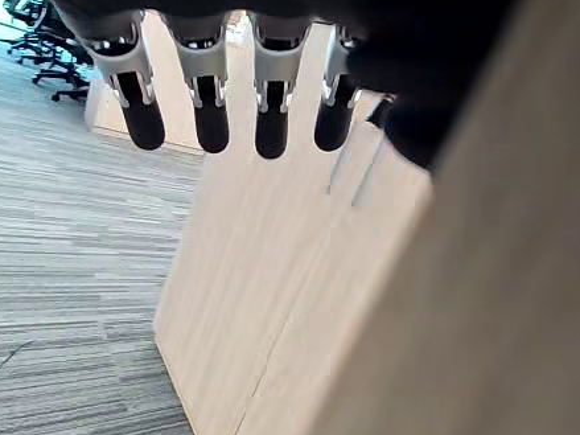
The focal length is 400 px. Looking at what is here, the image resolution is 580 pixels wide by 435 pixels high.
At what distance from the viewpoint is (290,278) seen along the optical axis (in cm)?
61.0

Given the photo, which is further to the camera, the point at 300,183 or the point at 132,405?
the point at 132,405

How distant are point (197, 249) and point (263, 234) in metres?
0.240

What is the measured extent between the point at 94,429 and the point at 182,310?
28.2 cm

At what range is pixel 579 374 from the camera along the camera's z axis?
2.09 inches

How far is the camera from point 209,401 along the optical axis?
0.751 m

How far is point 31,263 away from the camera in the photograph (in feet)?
3.812

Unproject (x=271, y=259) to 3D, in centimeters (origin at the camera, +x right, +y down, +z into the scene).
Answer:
(-3.0, 6.8, 64.7)

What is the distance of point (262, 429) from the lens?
628 millimetres

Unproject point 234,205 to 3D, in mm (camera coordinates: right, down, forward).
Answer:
(-104, -22, 751)

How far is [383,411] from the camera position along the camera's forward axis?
0.074 m

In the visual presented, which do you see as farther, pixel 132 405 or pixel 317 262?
pixel 132 405

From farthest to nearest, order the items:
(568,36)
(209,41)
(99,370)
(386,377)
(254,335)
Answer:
(99,370) → (254,335) → (209,41) → (386,377) → (568,36)

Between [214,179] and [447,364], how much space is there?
78.8 centimetres

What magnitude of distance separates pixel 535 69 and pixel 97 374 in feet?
3.407

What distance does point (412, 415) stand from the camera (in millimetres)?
69

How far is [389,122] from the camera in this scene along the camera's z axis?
63mm

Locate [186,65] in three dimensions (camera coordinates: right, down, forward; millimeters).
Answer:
(-32, -47, 122)

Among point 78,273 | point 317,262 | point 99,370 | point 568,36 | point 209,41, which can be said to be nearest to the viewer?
point 568,36

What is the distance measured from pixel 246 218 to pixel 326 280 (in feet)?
0.731

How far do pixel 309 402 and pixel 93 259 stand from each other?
1.022 meters

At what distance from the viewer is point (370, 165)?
50.8 cm

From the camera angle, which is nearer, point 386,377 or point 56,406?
point 386,377
